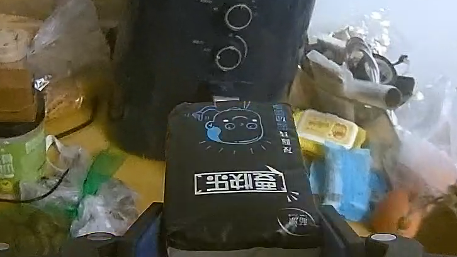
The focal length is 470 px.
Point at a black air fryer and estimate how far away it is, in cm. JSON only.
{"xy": [206, 27], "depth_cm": 51.6}
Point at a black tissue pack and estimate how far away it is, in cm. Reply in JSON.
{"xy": [241, 217], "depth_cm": 12.3}
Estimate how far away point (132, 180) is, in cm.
59.0
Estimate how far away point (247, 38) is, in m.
0.534
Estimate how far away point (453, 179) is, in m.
0.599
